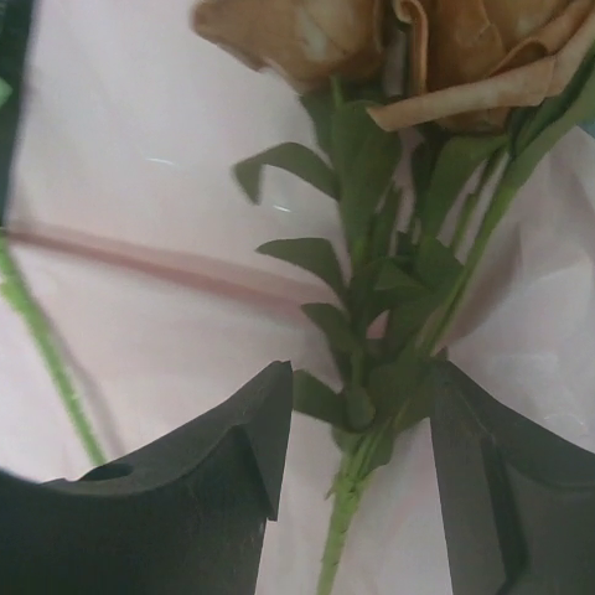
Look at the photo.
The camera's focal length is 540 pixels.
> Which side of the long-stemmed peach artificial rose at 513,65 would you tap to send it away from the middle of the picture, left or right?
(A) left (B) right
(A) left
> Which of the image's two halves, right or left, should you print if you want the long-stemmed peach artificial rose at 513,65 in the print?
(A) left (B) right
(B) right
